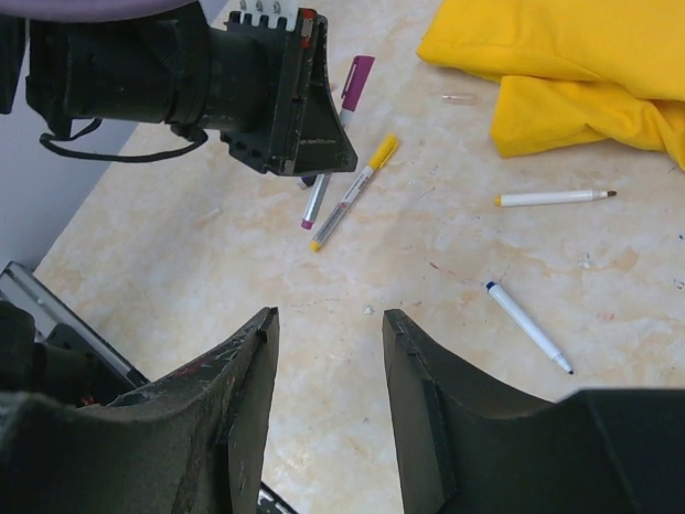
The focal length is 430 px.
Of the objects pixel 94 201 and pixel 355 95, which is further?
pixel 94 201

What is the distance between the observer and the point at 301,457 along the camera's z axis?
1.125 ft

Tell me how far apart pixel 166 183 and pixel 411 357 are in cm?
55.3

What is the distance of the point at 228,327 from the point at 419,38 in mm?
382

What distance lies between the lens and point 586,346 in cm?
29.3

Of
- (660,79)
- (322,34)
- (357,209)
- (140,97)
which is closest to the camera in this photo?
(140,97)

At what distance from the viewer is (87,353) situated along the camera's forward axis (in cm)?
48.2

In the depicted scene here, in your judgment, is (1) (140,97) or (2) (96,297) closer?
(1) (140,97)

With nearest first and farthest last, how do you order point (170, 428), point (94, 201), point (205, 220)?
point (170, 428) → point (205, 220) → point (94, 201)

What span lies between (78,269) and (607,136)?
24.36 inches

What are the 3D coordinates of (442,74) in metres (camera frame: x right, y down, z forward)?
(0.105, -0.192, 0.454)

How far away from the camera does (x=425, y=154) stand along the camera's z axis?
419 mm

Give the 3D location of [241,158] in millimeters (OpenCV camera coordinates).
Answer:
(-69, -67, 294)

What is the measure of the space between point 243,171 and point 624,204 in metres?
0.392

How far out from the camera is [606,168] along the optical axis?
340 millimetres

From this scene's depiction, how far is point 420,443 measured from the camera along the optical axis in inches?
3.32

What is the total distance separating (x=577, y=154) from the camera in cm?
35.4

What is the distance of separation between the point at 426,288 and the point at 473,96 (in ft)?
0.661

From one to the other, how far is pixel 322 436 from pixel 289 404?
42mm

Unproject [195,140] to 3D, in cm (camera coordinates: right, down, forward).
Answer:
(-8.8, -7.0, 25.8)

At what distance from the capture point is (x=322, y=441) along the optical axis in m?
0.341

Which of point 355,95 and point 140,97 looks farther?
point 355,95

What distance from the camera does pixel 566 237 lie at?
1.082ft
